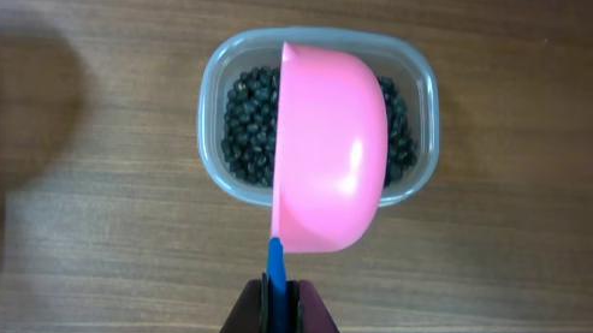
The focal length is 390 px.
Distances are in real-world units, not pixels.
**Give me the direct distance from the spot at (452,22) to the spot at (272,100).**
19.6 centimetres

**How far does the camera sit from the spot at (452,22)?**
35.7 centimetres

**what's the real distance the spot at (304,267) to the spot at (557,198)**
23.6 centimetres

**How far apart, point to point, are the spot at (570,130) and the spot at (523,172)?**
6.2 centimetres

